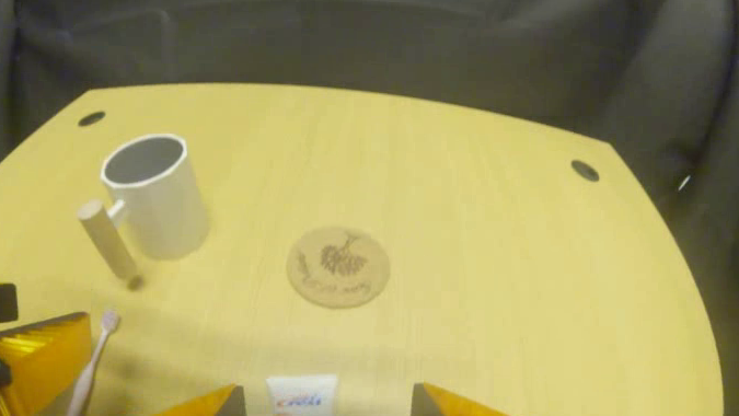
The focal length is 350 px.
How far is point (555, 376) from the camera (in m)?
0.24
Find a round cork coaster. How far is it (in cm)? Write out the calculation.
Location: (338, 261)
Endpoints: (287, 267), (389, 267)
Apparent span = 389 − 287 = 102 px
Physical span ≈ 9.5 cm
Depth = focal length × physical span ÷ apparent span = 350 × 9.5 ÷ 102 = 32.6 cm
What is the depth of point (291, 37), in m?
0.56
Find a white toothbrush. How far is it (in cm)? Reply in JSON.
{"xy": [110, 315], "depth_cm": 25.9}
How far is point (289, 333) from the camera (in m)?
0.27
